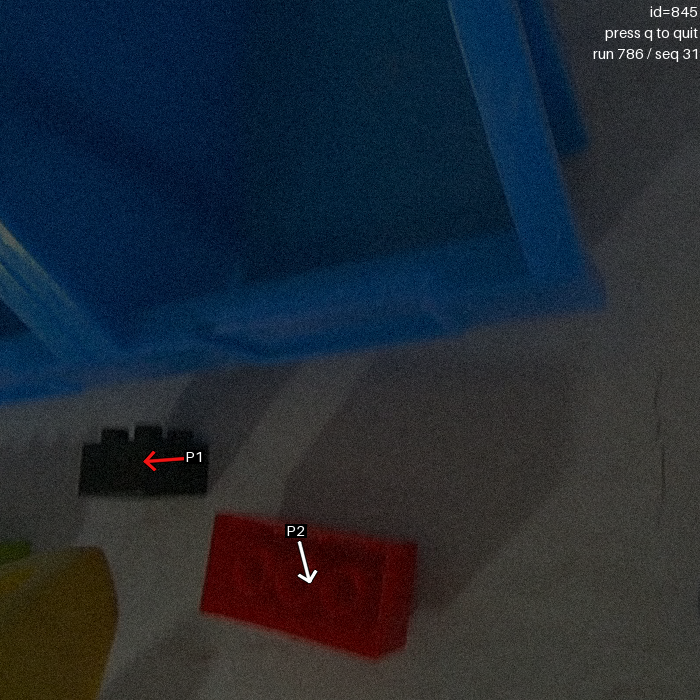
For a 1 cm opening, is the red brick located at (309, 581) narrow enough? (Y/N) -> N.
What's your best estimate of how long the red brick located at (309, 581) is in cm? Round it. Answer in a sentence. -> In the real world, the longest dimension of the red brick located at (309, 581) is about 7 cm.
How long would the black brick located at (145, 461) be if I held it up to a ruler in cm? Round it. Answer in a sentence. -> Judging from the image, the black brick located at (145, 461) is about 4 cm long.
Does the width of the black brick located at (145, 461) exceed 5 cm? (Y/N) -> N.
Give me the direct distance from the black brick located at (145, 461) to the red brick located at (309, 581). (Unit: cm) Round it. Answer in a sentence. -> The actual distance between the black brick located at (145, 461) and the red brick located at (309, 581) is close to 7 cm.
